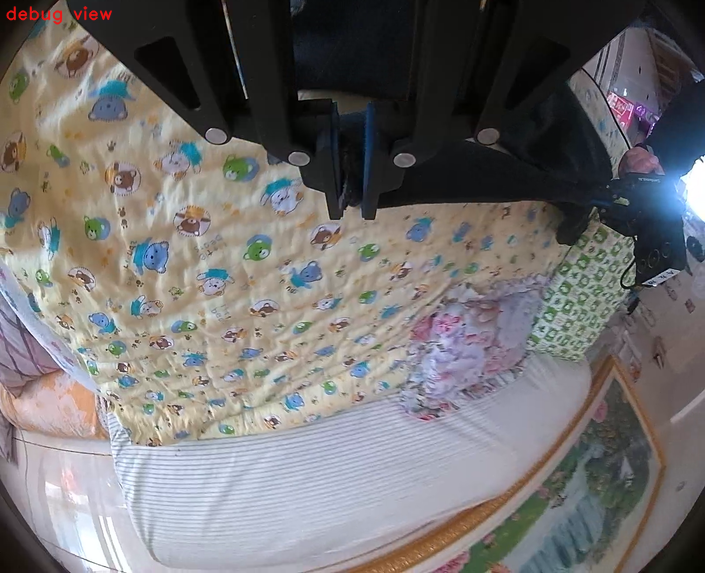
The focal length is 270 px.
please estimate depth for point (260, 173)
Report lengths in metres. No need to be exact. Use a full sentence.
Looking through the camera, point (260, 173) is about 0.18 metres away.

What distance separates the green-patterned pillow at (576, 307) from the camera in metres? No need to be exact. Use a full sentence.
In camera coordinates, the green-patterned pillow at (576, 307) has a depth of 0.59 metres.

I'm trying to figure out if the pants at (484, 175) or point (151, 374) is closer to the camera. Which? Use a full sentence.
Between the pants at (484, 175) and point (151, 374), the lens is nearest to the pants at (484, 175).

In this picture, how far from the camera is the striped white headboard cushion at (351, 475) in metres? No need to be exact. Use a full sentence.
The estimated depth of the striped white headboard cushion at (351, 475) from the camera is 0.44 metres.

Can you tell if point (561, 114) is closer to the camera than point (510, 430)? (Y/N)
Y.

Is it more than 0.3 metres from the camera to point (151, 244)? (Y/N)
N.

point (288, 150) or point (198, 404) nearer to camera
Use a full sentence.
From the camera's viewpoint, the closer of point (288, 150) and point (198, 404) is point (288, 150).

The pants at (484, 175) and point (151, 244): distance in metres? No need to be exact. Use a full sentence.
Measured in 3D, the distance from the pants at (484, 175) to point (151, 244) is 0.26 metres.

